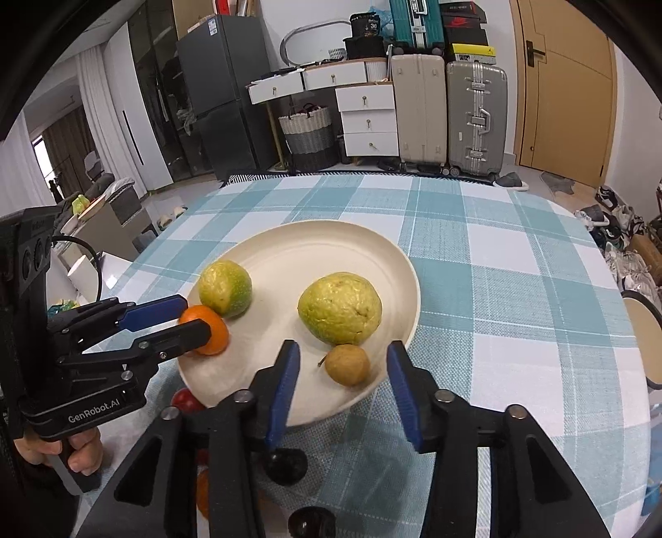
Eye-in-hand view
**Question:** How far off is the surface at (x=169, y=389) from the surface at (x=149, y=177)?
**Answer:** 3.46 m

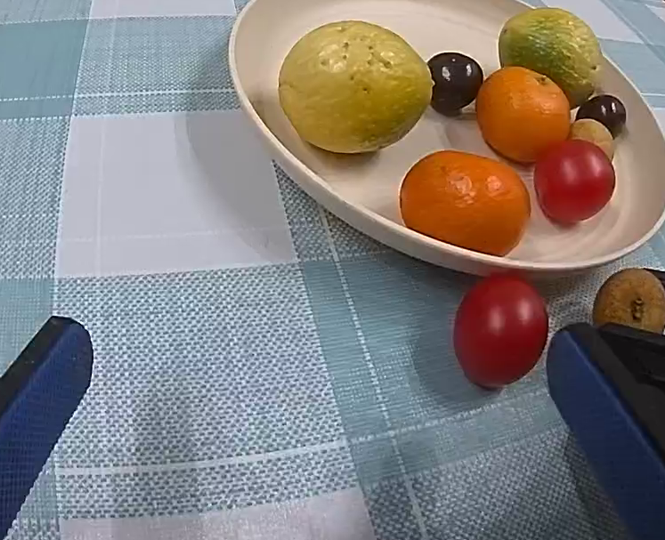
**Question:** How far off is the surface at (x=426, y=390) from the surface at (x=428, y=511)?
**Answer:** 0.04 m

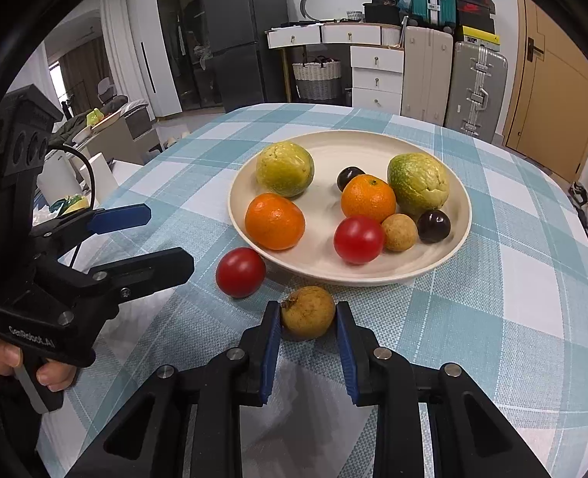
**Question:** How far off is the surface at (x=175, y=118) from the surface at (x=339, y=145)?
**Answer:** 3.21 m

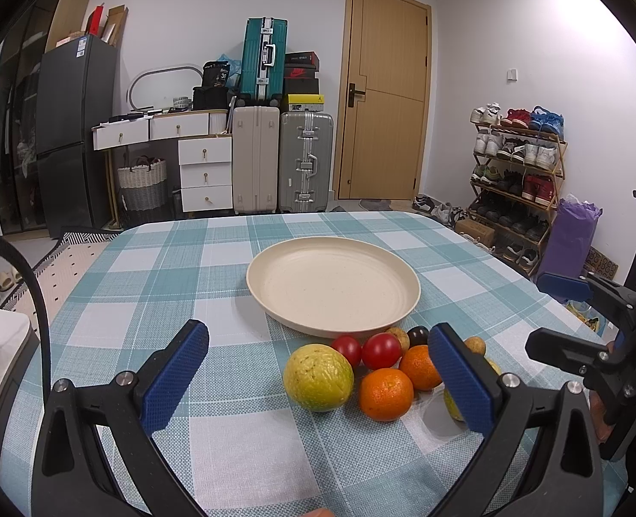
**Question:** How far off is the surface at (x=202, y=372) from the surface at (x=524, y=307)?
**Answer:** 0.46 m

